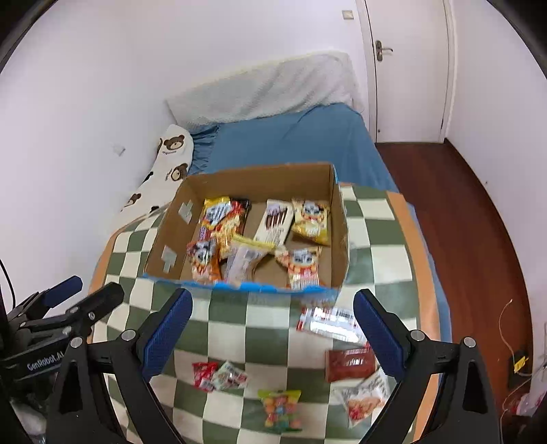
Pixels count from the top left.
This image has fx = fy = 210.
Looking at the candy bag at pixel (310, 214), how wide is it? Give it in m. roughly 0.067 meters
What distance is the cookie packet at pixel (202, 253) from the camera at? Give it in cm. That's 40.5 centimeters.
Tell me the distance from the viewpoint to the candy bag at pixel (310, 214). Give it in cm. I'd estimate 43.6 centimeters.
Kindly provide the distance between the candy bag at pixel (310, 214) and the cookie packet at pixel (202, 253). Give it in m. Around 0.237 meters, point to point.
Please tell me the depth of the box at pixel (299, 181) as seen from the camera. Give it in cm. Maybe 45.2 centimeters.
